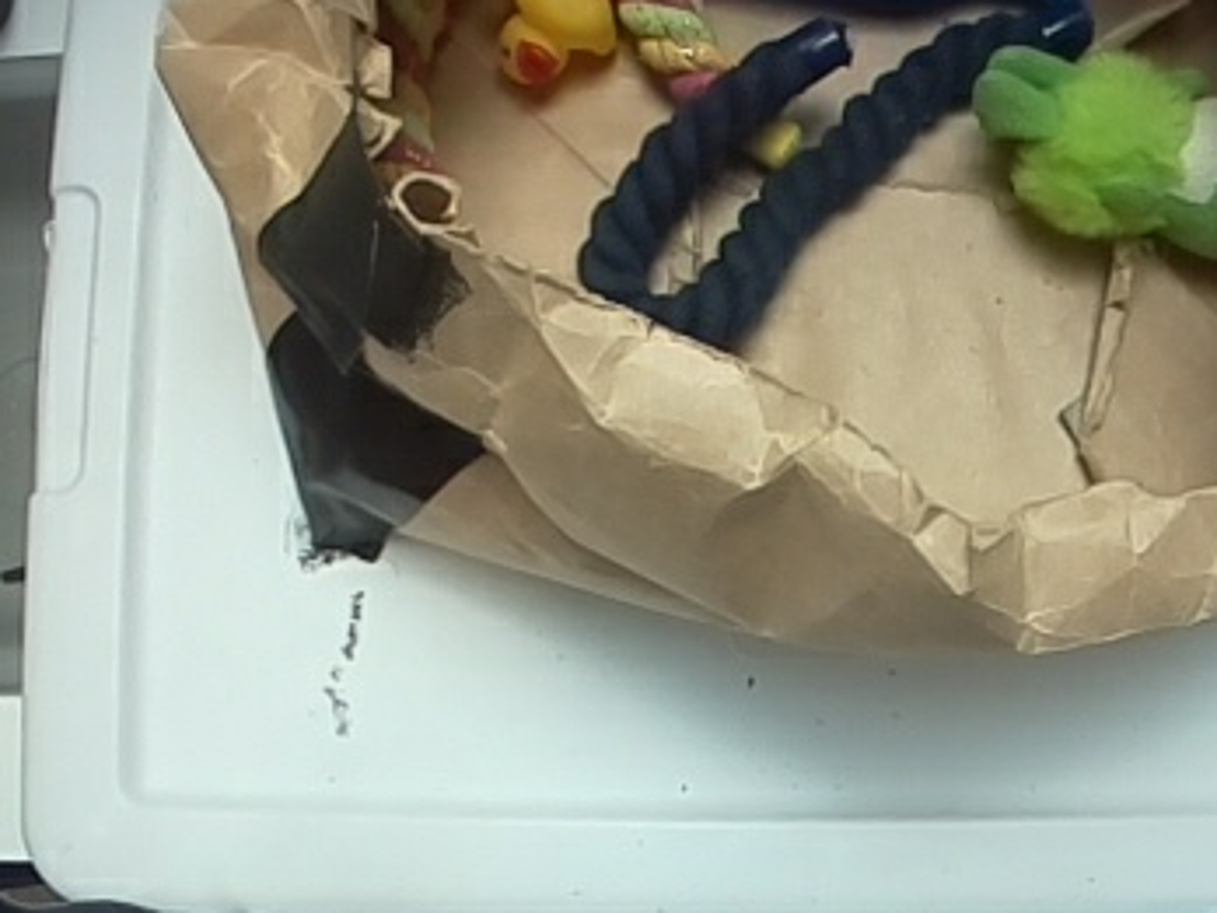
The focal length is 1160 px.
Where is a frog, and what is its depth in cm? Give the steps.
Location: (1117, 148)
Opposite edges: (1105, 244), (1136, 54)
Size in the image = sqrt((1136 - 1105)^2 + (244 - 54)^2) = 193 px
Real size: about 4.7 cm
Depth = focal length * real size / size in the image = 1160 * 4.7 / 193 = 28.2 cm
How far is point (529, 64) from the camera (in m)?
0.293
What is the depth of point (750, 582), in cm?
20.1
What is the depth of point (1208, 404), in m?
0.298
